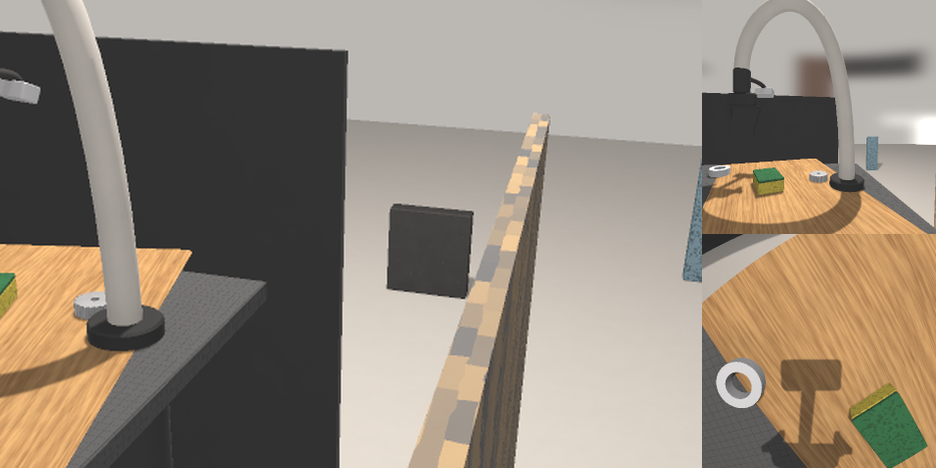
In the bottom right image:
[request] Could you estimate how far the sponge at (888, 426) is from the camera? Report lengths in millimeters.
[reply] 224 millimeters
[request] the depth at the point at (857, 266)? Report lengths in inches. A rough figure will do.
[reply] 9 inches
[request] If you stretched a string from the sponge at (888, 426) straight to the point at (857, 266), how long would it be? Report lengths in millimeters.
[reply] 175 millimeters
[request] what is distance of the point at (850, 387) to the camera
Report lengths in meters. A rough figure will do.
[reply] 0.25 meters
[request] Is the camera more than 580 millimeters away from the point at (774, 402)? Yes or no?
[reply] no
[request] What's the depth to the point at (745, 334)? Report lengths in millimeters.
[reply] 239 millimeters
